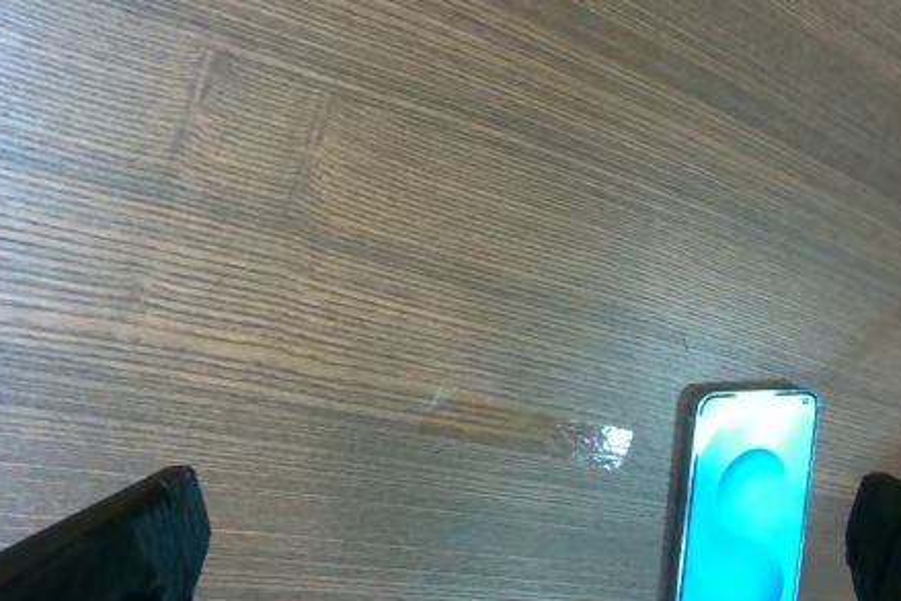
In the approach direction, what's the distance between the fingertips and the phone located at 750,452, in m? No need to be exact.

Counting only the direction the gripper points, the phone located at 750,452 is ahead of the jaw tips by 0.16 m.

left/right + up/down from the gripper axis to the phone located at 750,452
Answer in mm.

To line the gripper up with the phone located at 750,452 in its own frame, it should move 95 mm right and 132 mm down.

